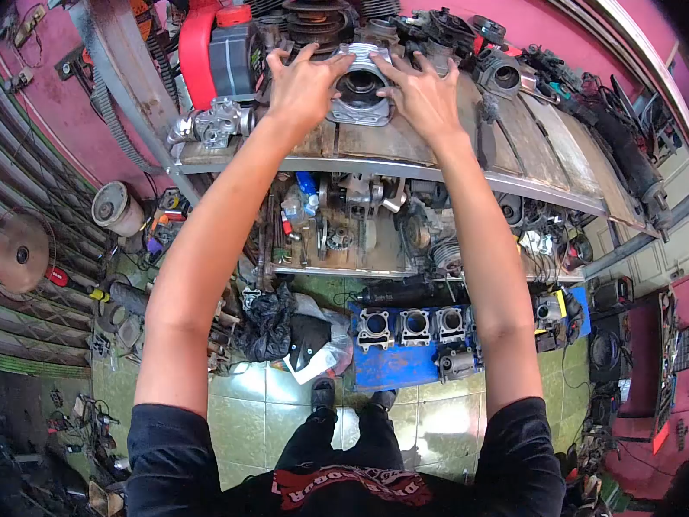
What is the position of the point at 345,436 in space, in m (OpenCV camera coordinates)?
(0.015, 0.911, 1.152)

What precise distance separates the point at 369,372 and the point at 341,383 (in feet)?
1.713

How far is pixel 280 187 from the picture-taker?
38.79 inches

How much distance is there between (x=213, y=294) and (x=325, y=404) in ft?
3.581

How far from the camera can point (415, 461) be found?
3.567ft

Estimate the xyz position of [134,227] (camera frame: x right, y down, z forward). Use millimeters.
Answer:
(-1341, -203, 1315)

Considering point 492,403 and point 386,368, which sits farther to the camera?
point 386,368

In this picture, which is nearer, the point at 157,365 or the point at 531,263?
the point at 157,365

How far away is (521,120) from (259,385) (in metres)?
1.514

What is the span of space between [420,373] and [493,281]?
0.672 m

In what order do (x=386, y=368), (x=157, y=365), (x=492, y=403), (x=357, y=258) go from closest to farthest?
(x=157, y=365)
(x=492, y=403)
(x=386, y=368)
(x=357, y=258)

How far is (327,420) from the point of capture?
3.013 ft

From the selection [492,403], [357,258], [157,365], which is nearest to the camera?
[157,365]

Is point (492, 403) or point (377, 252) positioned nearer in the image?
point (492, 403)

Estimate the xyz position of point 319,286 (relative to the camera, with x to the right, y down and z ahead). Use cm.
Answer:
(-13.1, 14.9, 141.6)

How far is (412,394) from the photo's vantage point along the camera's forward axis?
123.6 cm

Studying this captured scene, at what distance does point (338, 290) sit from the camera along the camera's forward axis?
1405 mm

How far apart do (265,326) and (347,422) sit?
2.149ft

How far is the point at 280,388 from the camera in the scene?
4.050 ft

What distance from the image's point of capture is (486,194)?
0.282 meters

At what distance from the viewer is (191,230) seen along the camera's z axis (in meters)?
0.229

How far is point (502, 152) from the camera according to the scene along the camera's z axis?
416mm

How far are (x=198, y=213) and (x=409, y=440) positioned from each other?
144.1 cm
